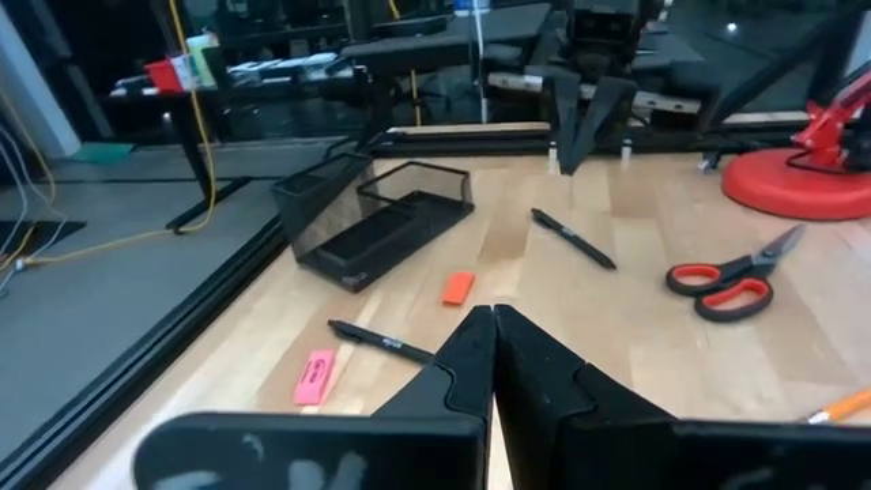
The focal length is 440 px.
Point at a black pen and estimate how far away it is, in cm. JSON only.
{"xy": [542, 218], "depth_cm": 51.5}
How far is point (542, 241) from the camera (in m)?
0.486
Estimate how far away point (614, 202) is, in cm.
54.2
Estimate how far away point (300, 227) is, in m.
0.467
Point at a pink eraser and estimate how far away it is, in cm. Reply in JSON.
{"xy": [309, 389], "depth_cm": 33.8}
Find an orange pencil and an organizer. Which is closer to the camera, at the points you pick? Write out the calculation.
Orange pencil: at (848, 406), depth ≈ 27.3 cm
Organizer: at (355, 233), depth ≈ 50.4 cm
Depths: 27.3 < 50.4
Closer to the camera: orange pencil
